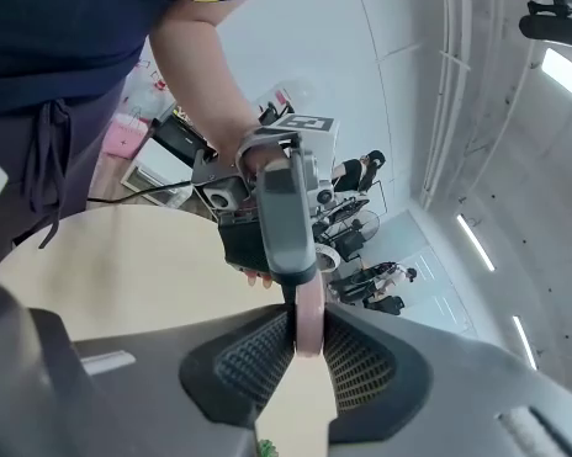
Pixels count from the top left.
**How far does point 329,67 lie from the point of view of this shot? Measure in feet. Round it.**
4

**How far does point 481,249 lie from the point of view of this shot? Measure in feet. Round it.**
7

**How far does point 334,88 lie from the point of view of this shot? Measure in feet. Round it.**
5

